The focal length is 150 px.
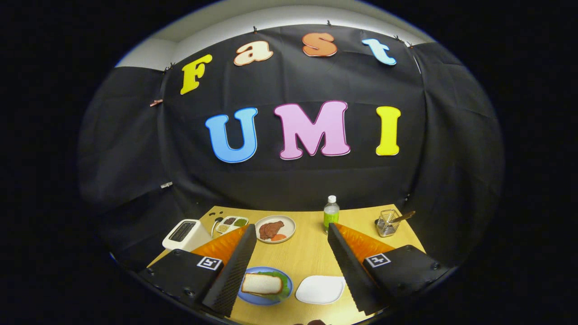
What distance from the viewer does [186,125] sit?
2.482 ft

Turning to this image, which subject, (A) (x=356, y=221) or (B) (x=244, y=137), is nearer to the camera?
(A) (x=356, y=221)

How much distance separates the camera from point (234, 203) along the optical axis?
902 mm

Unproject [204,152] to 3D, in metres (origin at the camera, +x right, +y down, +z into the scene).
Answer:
(-0.552, -0.113, 0.804)

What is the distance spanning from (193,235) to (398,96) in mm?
1228

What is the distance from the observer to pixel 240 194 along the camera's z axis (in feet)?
2.83

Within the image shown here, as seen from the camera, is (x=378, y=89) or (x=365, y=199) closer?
(x=378, y=89)

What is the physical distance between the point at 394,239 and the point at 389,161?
0.48 m

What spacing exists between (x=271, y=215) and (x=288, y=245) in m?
0.22

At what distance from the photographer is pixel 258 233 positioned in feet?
2.00

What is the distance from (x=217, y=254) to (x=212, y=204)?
104.5cm

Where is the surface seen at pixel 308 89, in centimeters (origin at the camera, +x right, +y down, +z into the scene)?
(7.6, -45.1, 63.4)

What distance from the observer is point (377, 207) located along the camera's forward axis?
0.71m

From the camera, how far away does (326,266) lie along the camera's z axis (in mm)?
397

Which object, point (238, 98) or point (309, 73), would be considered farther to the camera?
point (238, 98)

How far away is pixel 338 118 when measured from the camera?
26.20 inches

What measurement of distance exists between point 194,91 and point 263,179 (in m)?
0.81

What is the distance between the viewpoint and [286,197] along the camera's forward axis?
830mm

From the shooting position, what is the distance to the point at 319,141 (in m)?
0.71

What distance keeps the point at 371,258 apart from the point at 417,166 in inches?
38.18

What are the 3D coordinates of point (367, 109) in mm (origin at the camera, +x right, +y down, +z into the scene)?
(383, -345, 636)
